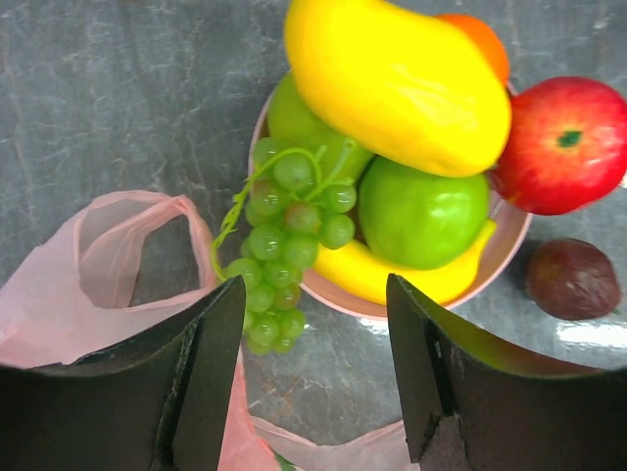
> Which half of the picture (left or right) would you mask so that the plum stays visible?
left
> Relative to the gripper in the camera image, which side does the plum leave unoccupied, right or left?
left
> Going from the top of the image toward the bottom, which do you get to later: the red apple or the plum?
the plum
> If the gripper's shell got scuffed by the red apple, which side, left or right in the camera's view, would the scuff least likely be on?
left
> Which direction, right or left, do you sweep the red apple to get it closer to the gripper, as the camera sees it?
left
